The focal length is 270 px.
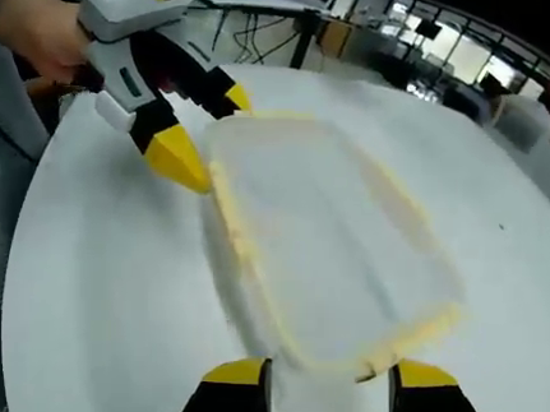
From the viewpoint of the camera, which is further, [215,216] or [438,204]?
[438,204]

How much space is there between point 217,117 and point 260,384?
187 mm

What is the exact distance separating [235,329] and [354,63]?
5.016m

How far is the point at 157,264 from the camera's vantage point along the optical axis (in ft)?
0.555

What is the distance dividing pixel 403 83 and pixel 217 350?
494.9 centimetres

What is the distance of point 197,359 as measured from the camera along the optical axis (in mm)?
131

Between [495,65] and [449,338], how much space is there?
5.816m

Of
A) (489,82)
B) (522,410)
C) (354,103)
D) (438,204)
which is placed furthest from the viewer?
(489,82)

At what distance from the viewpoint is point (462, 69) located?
12.105 ft

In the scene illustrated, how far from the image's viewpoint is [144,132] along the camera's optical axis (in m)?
0.143

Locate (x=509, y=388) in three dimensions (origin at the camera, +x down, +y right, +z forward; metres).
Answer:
(0.154, 0.197, 0.124)

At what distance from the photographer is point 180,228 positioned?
0.635 feet

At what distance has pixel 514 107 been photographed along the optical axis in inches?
52.76

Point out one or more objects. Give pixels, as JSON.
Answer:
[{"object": "container", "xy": [322, 245]}]

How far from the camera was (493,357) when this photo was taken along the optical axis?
14.7cm

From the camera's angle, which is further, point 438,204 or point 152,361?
point 438,204

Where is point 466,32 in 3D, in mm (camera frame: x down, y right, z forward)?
(-3511, 3284, 3368)

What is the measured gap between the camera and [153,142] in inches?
5.65
